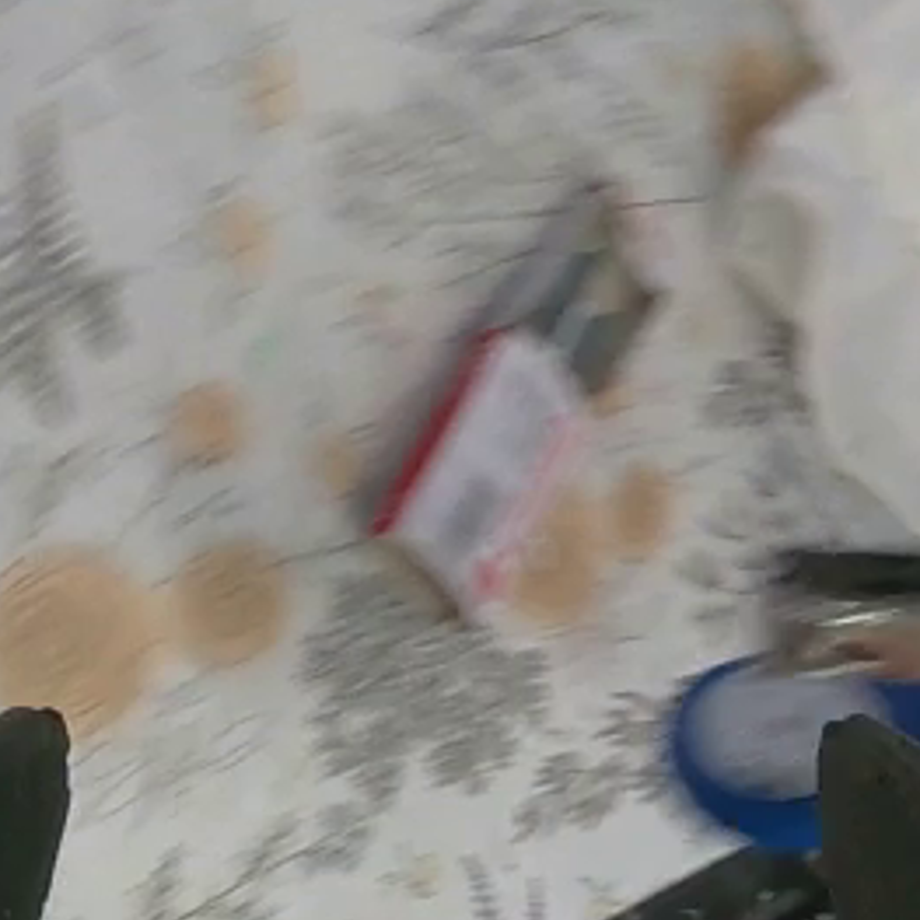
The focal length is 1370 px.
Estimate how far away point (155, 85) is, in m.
0.282
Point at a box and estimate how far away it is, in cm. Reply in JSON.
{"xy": [484, 470], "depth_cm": 32.9}
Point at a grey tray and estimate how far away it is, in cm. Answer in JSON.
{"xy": [571, 288], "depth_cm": 37.6}
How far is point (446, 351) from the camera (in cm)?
34.3
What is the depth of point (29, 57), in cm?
26.3
